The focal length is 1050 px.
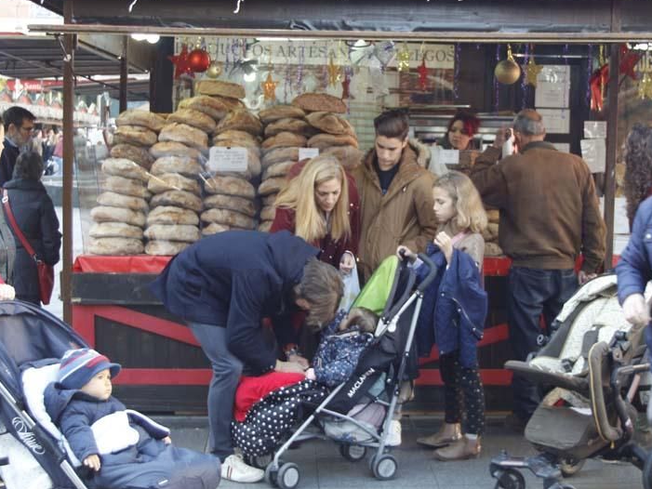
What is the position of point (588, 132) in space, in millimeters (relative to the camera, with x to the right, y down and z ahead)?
(2148, -918, 8522)

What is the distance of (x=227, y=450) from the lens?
18.2ft

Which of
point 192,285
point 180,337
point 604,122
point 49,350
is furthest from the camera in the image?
point 604,122

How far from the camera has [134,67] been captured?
988cm

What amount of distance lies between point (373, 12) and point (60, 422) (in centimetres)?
323

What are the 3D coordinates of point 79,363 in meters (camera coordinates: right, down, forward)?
(-0.96, 0.46, 4.14)

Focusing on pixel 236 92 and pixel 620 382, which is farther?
pixel 236 92

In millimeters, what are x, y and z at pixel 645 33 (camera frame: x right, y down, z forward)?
(1856, -1222, 6014)

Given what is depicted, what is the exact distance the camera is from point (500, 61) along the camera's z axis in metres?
8.25

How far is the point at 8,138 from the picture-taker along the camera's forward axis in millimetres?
7488

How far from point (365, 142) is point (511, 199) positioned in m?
2.43

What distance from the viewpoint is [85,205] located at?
6.78 m

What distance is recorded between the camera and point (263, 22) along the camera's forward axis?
6.20 meters

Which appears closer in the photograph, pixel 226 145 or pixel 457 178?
pixel 457 178

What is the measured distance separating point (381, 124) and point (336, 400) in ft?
5.80

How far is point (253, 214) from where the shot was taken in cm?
685

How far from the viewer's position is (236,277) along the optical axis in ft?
16.9

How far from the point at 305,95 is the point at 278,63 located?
4.28ft

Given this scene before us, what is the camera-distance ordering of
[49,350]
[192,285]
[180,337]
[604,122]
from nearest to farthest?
[49,350], [192,285], [180,337], [604,122]

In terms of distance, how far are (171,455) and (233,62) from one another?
493cm

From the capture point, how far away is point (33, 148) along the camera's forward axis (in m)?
6.94

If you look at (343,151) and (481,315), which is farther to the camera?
(343,151)

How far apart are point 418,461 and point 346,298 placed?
1020mm
